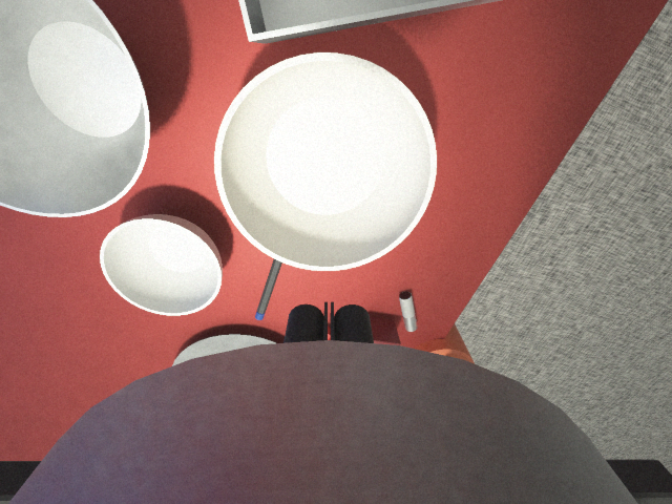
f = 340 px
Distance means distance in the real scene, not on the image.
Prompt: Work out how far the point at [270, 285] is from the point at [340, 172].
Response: 0.141 m

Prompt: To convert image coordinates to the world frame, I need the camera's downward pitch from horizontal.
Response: 59 deg

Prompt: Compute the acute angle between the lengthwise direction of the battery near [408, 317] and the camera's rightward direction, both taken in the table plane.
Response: 76 deg

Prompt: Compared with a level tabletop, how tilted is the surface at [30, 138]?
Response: 65 deg

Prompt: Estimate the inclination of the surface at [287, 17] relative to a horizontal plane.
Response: 0 deg

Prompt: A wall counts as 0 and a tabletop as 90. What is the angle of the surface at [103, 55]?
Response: 90 deg

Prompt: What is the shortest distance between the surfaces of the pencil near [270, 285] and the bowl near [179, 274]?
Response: 0.049 m

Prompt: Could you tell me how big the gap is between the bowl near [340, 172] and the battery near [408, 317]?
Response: 0.097 m

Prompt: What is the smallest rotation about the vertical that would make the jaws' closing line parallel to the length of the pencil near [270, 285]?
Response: 71 deg

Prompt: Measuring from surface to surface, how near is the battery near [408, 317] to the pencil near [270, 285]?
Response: 0.134 m

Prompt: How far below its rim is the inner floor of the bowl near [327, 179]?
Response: 0.051 m

